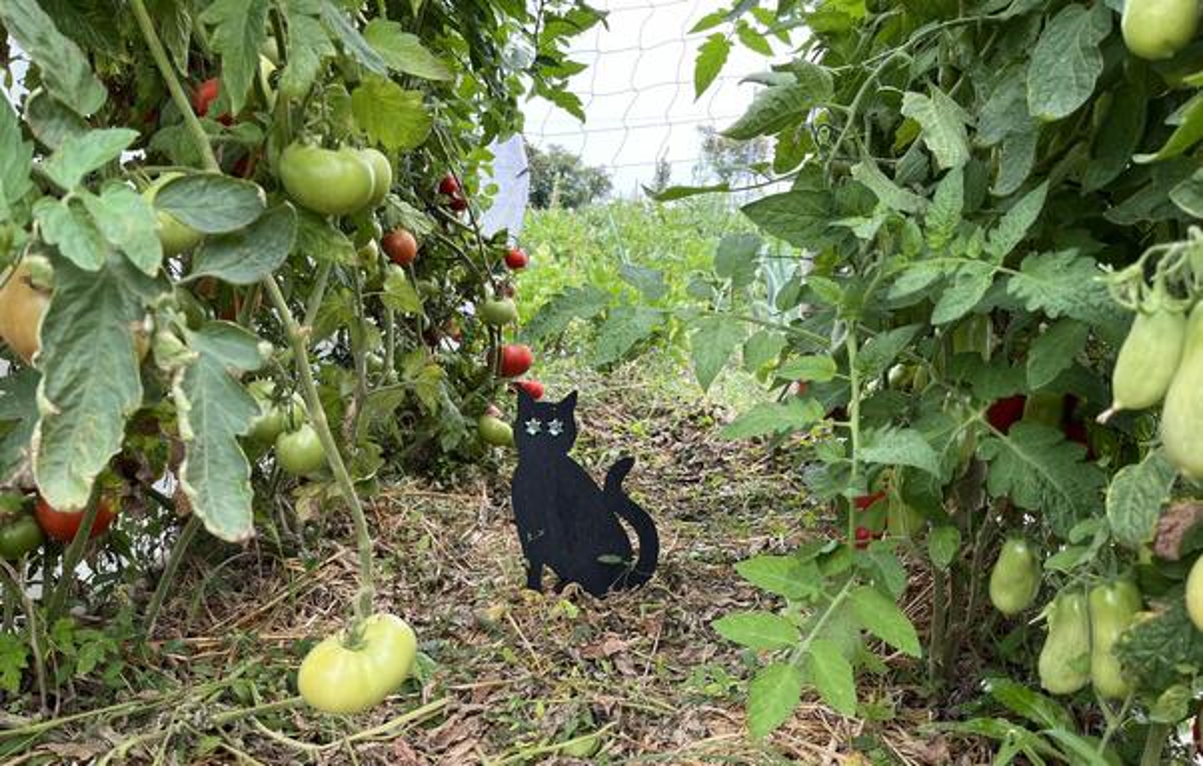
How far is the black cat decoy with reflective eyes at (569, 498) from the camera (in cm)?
156.0
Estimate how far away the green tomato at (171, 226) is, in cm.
63.8
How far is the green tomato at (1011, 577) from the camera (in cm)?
88.3
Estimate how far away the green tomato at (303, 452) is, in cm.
104.9
